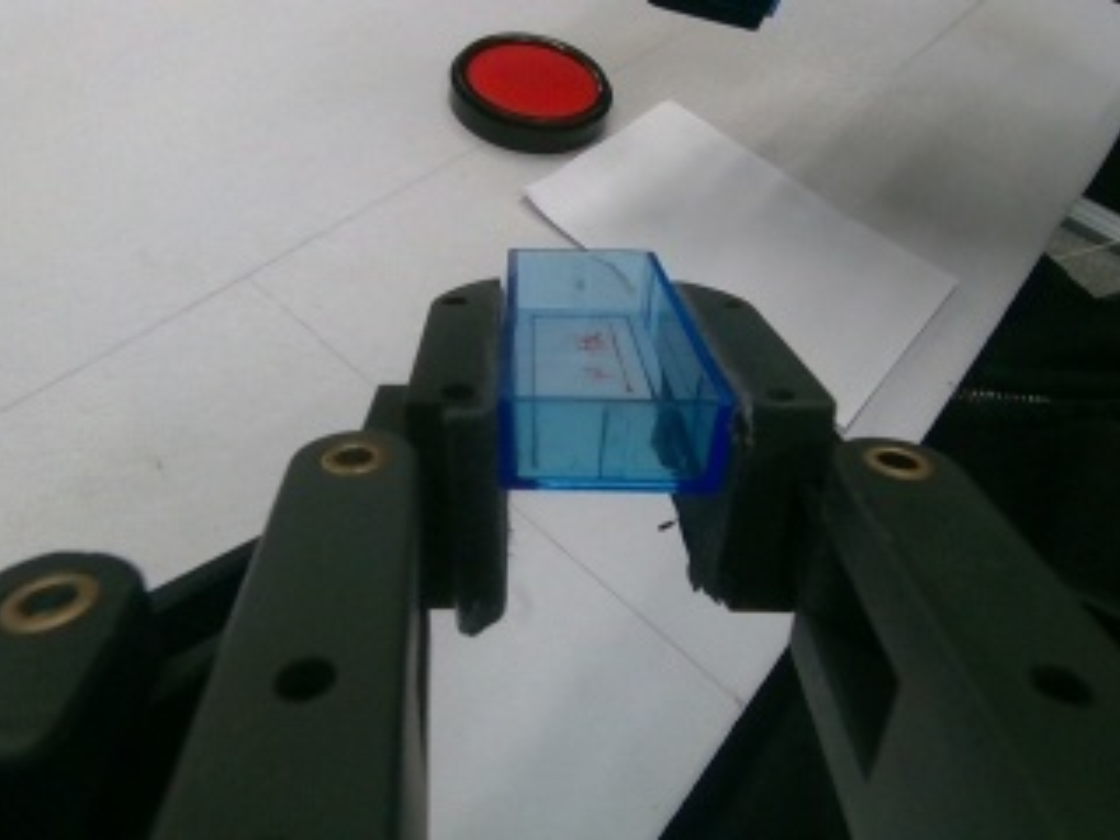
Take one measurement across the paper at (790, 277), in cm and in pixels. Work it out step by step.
Physical span ≈ 14.7 cm
Edge pixels: (598, 144), (902, 356)
Apparent span = √((902 - 598)² + (356 - 144)²) = 371 px
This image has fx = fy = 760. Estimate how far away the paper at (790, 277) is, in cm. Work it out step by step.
Depth = focal length × physical span / apparent span = 760 × 14.7 / 371 = 30.1 cm
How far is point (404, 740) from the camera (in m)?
0.05
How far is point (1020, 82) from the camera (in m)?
0.41
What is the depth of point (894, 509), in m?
0.07
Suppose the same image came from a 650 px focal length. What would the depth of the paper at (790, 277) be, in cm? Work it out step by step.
Depth = focal length × physical span / apparent span = 650 × 14.7 / 371 = 25.8 cm
